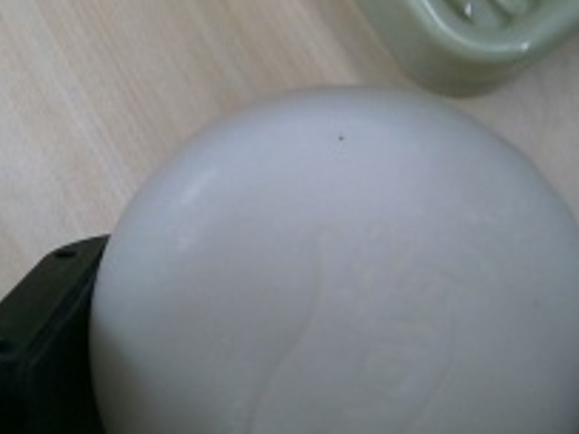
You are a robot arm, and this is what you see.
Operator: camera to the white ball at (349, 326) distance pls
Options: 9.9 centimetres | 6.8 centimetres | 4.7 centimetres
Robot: 6.8 centimetres
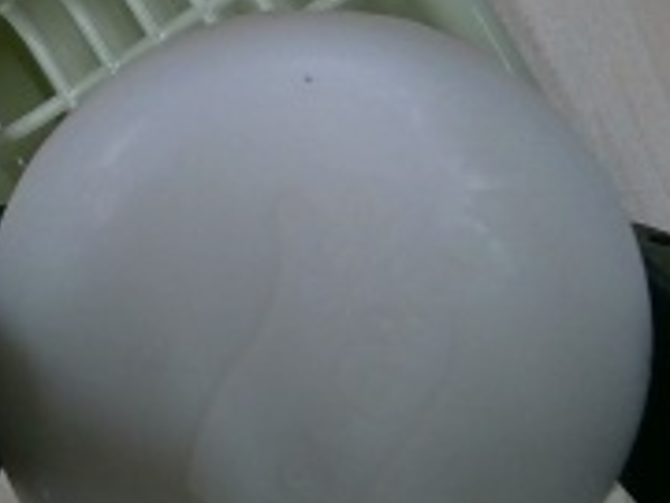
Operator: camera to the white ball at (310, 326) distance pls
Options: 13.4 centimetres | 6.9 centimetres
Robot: 6.9 centimetres
